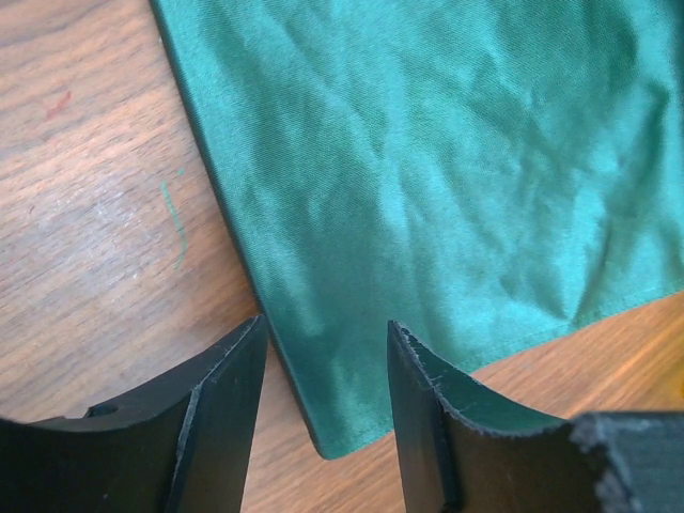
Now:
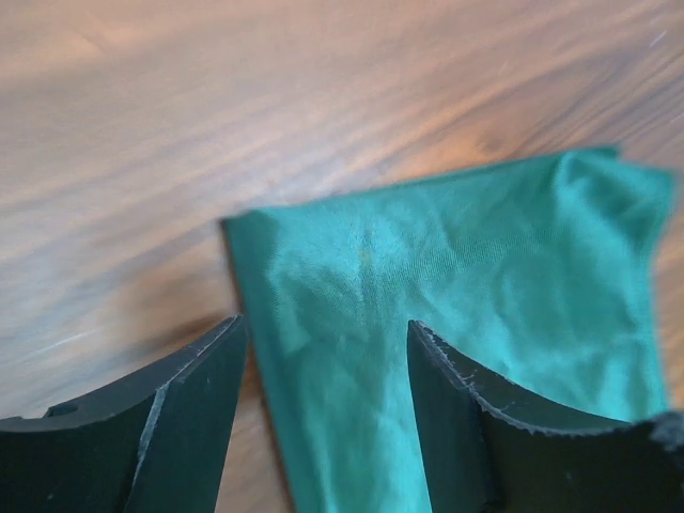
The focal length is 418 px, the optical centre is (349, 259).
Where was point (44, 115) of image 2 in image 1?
out of view
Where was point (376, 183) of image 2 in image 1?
out of view
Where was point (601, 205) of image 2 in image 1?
out of view
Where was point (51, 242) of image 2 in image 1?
out of view
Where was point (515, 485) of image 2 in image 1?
on the gripper
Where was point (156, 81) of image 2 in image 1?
out of view
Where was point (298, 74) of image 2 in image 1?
out of view
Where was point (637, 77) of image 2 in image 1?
out of view
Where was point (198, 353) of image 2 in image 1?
on the gripper
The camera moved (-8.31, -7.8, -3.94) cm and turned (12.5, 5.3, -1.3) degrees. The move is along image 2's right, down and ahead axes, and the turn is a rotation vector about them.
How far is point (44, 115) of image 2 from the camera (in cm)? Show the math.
Same point in image 1: out of view, so can't triangulate
Estimated depth ≈ 15.5 cm
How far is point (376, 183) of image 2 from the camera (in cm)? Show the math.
Same point in image 1: out of view, so can't triangulate
Estimated depth ≈ 20.5 cm
